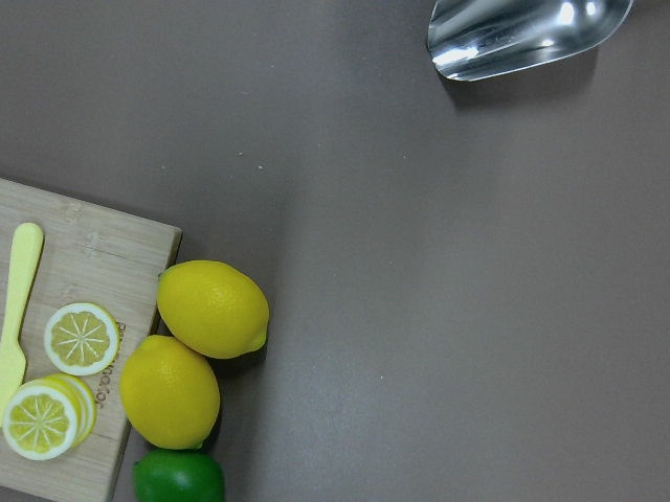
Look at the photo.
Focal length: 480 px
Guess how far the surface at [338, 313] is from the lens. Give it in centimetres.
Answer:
Approximately 40.2 centimetres.
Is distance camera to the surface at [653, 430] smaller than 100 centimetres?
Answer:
yes
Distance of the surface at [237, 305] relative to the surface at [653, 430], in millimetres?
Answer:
Approximately 355 millimetres.
